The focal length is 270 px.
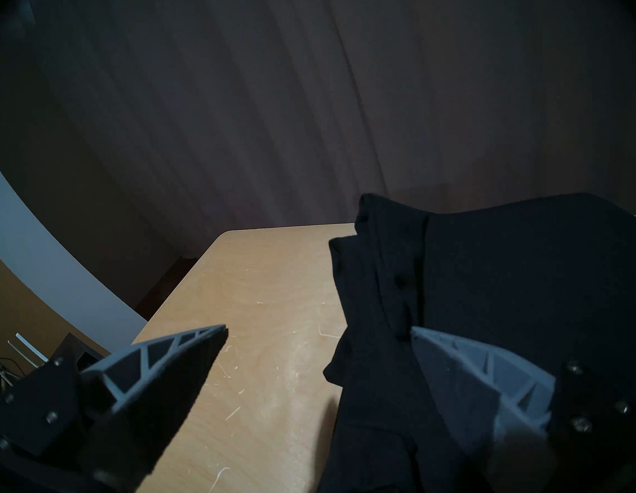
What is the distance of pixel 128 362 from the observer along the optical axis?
7.2cm

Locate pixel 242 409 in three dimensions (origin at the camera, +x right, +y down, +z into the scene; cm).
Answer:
(-6.3, 13.6, 21.1)

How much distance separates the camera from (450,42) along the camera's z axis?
22.12 inches

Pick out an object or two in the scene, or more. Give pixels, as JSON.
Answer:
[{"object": "shirt", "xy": [522, 288]}]

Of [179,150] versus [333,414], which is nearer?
[333,414]

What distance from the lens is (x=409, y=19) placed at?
56.0 centimetres

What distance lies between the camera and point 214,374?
0.25m

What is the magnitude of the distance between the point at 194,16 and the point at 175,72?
233mm

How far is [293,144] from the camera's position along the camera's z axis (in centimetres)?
92.4

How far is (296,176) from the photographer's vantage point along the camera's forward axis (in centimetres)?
101.5

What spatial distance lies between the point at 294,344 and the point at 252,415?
68mm

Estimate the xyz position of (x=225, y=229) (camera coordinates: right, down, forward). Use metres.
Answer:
(-0.512, -0.096, 1.486)

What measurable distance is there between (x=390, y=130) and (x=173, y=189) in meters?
1.19

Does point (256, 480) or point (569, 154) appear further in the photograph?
point (569, 154)

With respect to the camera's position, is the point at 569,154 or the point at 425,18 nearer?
the point at 425,18

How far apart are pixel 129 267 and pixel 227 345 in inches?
77.24

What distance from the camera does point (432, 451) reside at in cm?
13.5

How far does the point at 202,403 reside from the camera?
228mm
